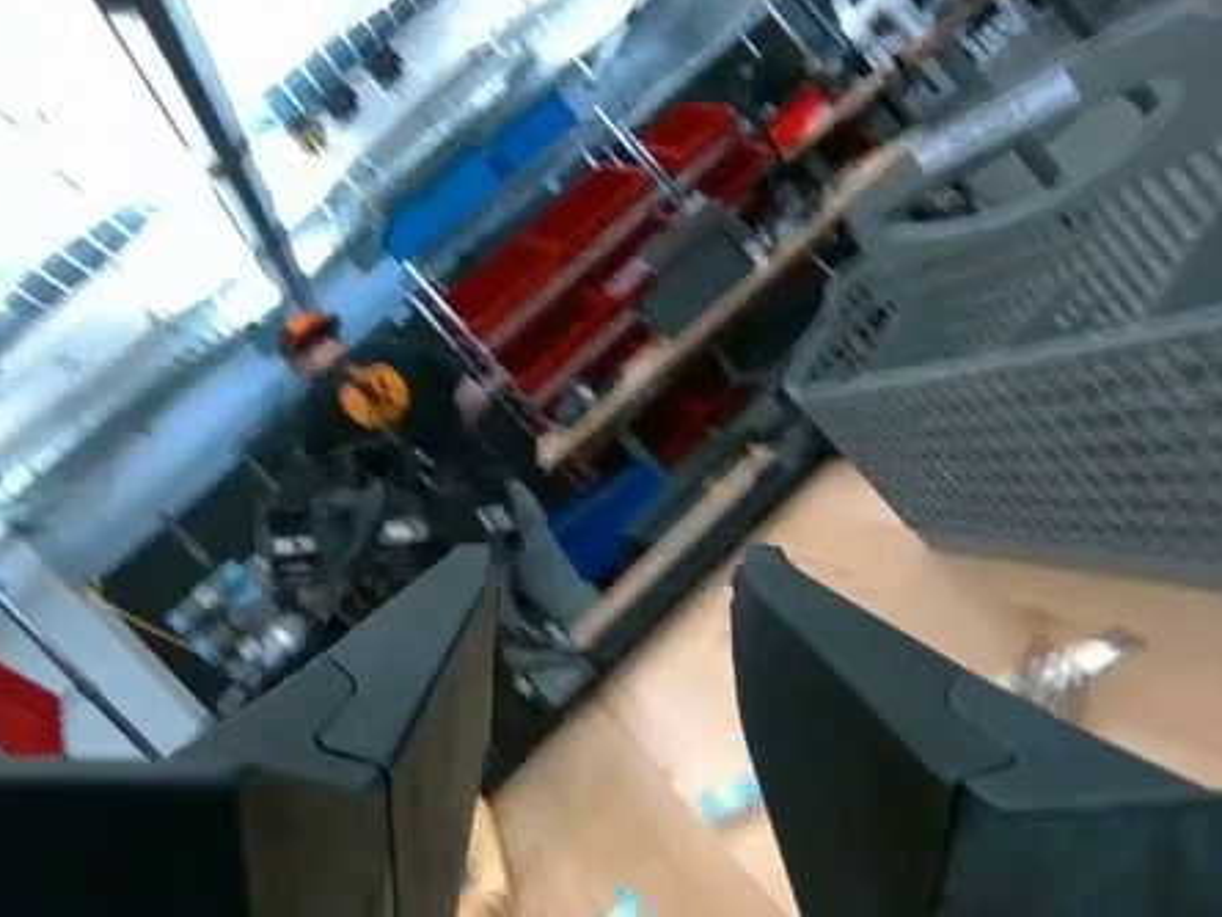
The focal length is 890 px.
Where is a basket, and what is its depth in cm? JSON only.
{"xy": [1096, 370], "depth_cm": 31.1}
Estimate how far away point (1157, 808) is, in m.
0.044
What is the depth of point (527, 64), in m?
4.505
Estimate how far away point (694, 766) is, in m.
0.544
